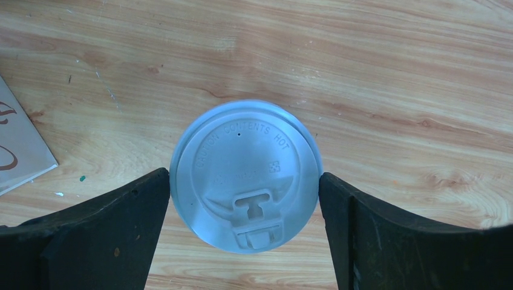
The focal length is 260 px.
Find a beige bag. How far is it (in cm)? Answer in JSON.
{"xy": [27, 160], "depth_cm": 19.8}
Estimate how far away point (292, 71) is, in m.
0.237
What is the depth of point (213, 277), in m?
0.255
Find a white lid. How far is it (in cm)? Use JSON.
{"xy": [246, 168], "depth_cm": 13.9}
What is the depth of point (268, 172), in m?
0.140
